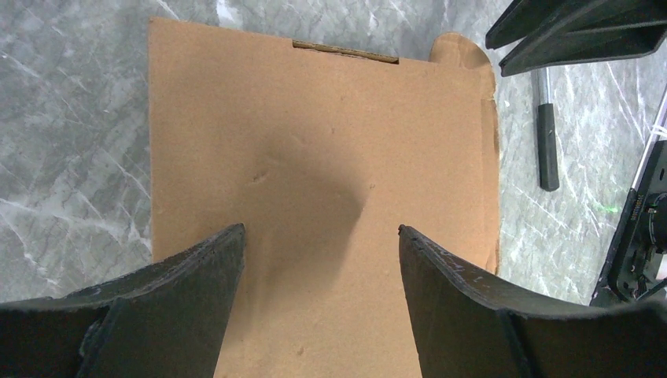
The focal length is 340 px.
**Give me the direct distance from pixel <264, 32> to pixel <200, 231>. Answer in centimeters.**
about 13.9 centimetres

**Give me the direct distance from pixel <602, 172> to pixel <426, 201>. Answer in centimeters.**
about 30.3 centimetres

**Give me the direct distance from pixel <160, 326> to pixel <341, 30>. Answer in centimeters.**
about 22.0 centimetres

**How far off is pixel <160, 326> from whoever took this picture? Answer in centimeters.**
about 8.0 centimetres

